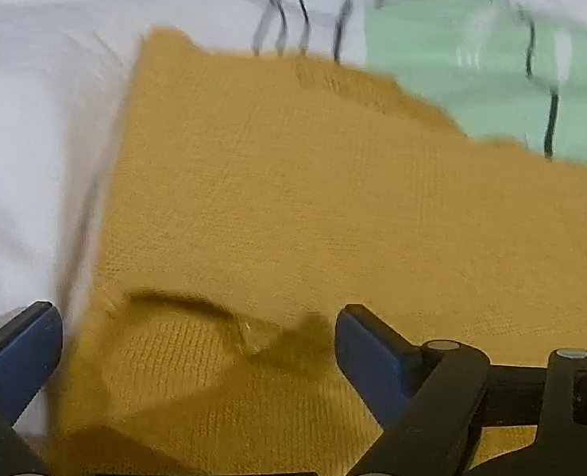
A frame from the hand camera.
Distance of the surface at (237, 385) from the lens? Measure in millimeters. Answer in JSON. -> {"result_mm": 141}
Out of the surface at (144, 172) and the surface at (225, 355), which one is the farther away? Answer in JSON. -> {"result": "surface at (144, 172)"}
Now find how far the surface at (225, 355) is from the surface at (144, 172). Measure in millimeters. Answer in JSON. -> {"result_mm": 65}
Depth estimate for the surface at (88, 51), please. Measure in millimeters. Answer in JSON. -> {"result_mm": 220}
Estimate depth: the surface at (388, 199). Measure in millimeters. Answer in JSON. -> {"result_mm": 205}
